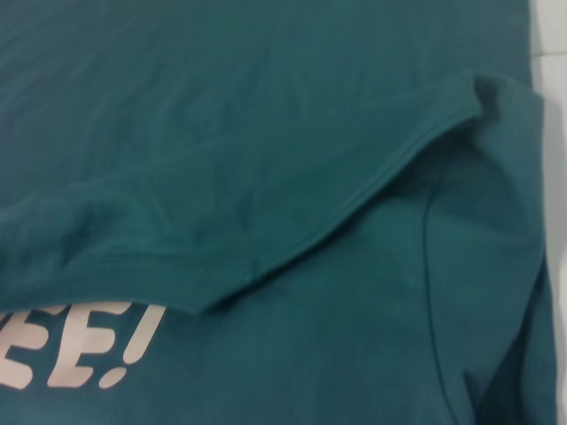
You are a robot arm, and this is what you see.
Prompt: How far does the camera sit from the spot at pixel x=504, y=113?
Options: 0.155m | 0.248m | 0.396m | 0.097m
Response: 0.248m

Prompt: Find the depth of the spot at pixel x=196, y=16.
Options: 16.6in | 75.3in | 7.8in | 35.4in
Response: 16.6in

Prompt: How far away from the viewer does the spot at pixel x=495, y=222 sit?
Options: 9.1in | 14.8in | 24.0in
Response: 9.1in

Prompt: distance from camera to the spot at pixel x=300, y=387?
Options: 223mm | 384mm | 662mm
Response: 223mm

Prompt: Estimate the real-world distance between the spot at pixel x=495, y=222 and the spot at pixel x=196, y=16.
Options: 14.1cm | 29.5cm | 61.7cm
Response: 29.5cm

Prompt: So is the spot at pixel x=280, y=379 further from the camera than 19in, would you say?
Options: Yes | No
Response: No

